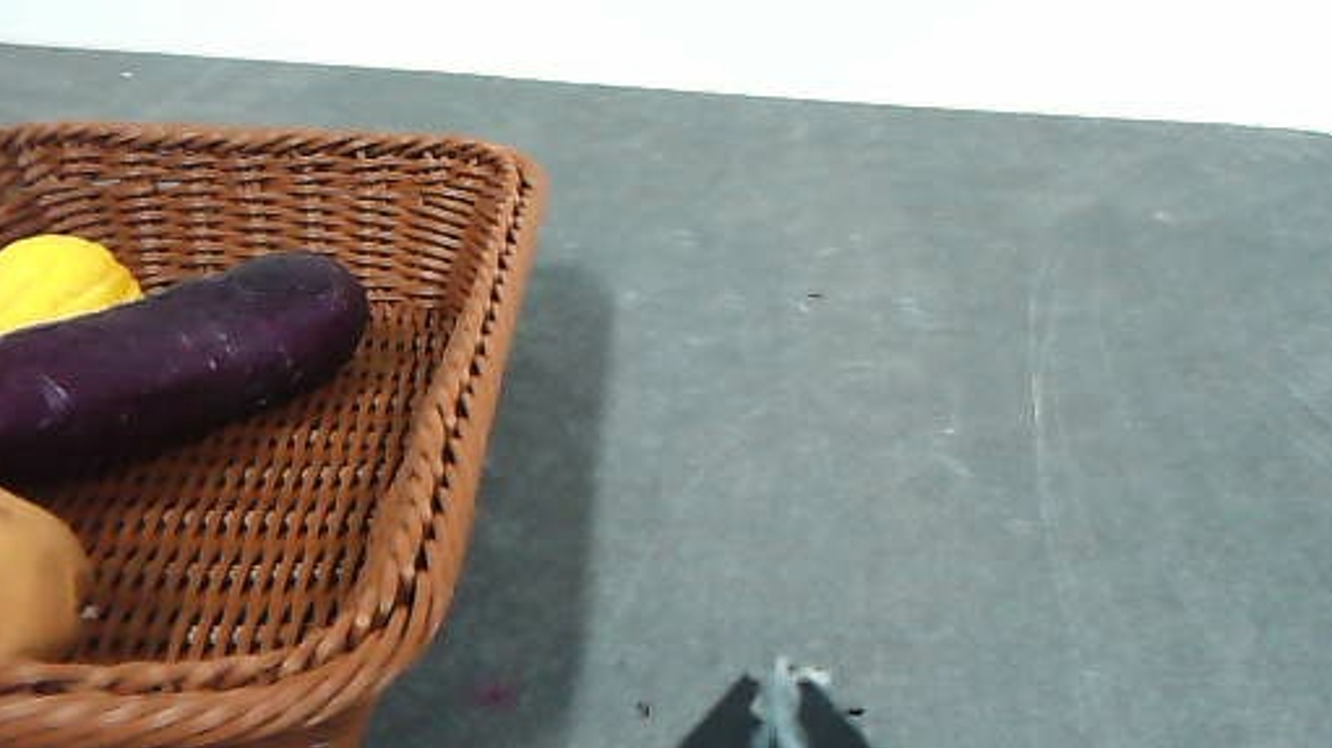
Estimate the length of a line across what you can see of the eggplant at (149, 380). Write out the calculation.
True span: about 3.9 cm
Edges: (126, 302), (169, 444)
Apparent span = sqrt((169 - 126)^2 + (444 - 302)^2) = 148 px
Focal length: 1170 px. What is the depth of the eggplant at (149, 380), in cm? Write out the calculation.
Depth = focal length * true span / apparent span = 1170 * 3.9 / 148 = 30.8 cm
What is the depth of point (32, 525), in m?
0.25
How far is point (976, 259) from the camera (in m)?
0.54
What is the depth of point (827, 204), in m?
0.58
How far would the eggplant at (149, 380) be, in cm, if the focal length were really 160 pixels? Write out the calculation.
Depth = focal length * true span / apparent span = 160 * 3.9 / 148 = 4.2 cm
